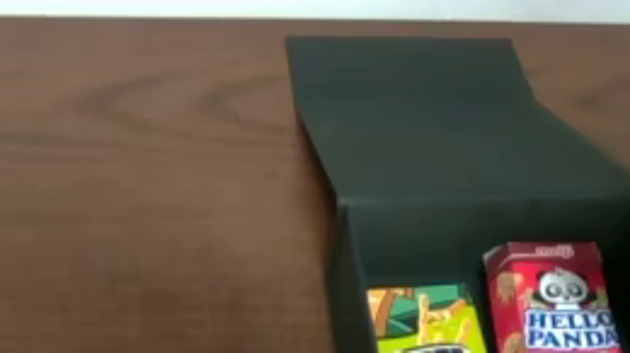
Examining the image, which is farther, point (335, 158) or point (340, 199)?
point (335, 158)

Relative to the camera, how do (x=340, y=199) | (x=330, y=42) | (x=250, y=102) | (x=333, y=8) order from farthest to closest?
(x=333, y=8) → (x=330, y=42) → (x=250, y=102) → (x=340, y=199)

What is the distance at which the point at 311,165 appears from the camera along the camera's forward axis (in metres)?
0.577

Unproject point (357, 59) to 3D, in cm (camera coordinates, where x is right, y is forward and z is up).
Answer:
(3.6, 65.8, 9.6)

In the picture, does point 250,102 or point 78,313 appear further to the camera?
point 250,102

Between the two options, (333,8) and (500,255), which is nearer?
(500,255)

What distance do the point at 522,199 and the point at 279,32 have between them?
0.945 ft

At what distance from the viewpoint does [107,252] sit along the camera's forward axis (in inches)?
20.06

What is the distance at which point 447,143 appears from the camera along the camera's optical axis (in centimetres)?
55.9

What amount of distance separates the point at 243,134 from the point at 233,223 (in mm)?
84

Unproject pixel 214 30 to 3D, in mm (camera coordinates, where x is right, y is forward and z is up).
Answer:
(-82, 666, 120)

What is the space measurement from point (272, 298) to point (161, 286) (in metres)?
0.070

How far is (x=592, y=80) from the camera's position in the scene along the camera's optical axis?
677mm

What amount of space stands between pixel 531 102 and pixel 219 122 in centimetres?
25.5

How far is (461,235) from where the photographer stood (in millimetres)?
474

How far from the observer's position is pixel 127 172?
0.555 m

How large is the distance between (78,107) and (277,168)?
15.3 centimetres

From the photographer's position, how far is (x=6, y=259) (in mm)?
499

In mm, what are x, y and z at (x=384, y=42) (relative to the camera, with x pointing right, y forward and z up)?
(59, 677, 113)

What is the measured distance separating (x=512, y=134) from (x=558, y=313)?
0.166m

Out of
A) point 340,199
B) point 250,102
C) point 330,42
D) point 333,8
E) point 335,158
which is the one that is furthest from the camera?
point 333,8

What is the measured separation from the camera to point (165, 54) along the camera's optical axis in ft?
2.097

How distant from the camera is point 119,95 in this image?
60.3 centimetres
